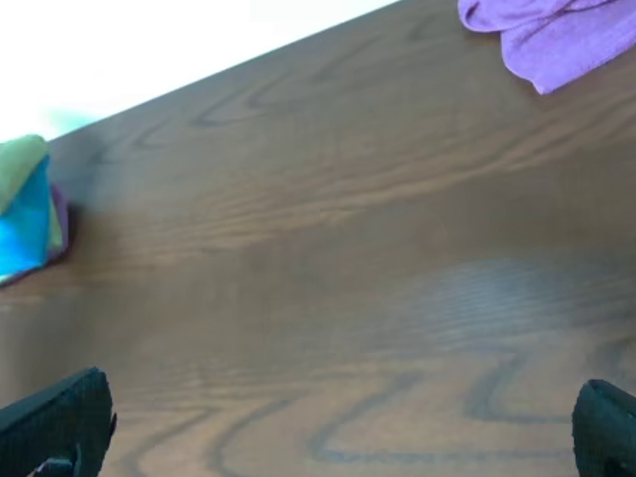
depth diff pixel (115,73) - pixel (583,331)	17 inches
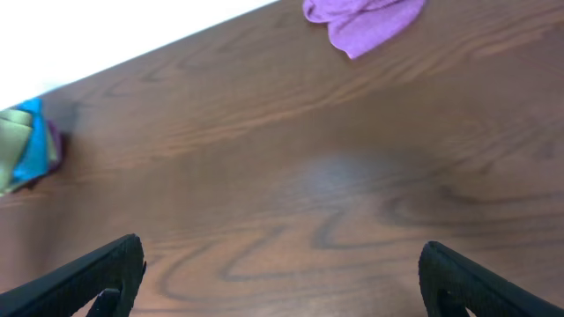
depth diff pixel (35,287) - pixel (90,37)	-25 inches
